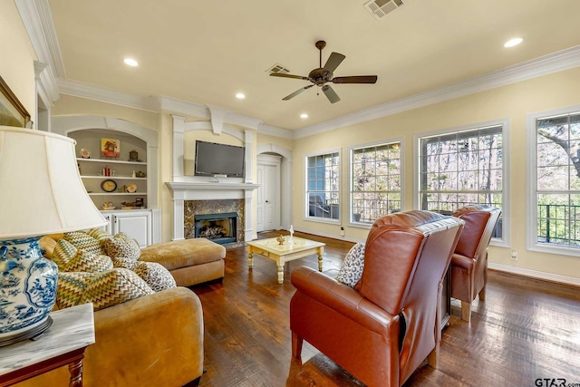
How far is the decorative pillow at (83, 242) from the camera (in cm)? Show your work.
Edge pixels: (69, 232), (102, 254)
Real span ≈ 34.1 cm
Span in the image = √((102 - 69)² + (254 - 232)²) = 40 px
Focal length ≈ 240 px
Distance from the camera = focal length × real span / span in the image = 240 × 34.1 / 40 = 204.6 cm
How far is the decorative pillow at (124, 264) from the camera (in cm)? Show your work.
Edge pixels: (110, 257), (138, 262)
Real span ≈ 22.9 cm
Span in the image = √((138 - 110)² + (262 - 257)²) = 28 px
Distance from the camera = focal length × real span / span in the image = 240 × 22.9 / 28 = 196.3 cm
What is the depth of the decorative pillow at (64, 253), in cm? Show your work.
Edge pixels: (71, 244), (58, 268)
Real span ≈ 18.6 cm
Span in the image = √((71 - 58)² + (268 - 244)²) = 27 px
Distance from the camera = focal length × real span / span in the image = 240 × 18.6 / 27 = 165.3 cm
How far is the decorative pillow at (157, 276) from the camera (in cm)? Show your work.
Edge pixels: (140, 261), (169, 288)
Real span ≈ 27.2 cm
Span in the image = √((169 - 140)² + (288 - 261)²) = 40 px
Distance from the camera = focal length × real span / span in the image = 240 × 27.2 / 40 = 163.2 cm
